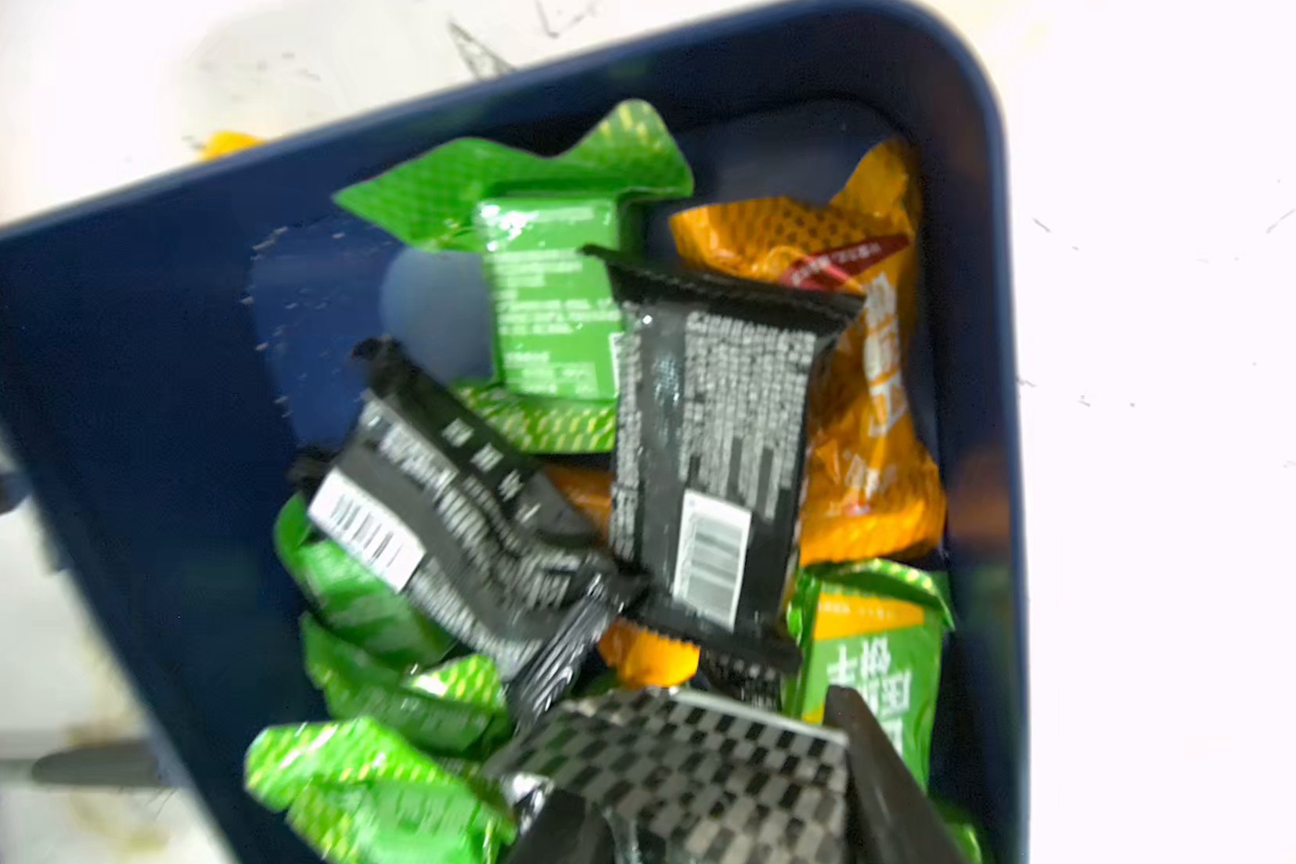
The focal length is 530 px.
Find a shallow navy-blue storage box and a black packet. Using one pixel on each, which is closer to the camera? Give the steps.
Shallow navy-blue storage box: at (150, 408), depth ≈ 12.3 cm
Black packet: at (725, 343), depth ≈ 9.4 cm
Depths: 9.4 < 12.3
Closer: black packet
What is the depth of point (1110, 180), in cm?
11.4
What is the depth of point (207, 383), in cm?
13.7
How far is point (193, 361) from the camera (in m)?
0.13
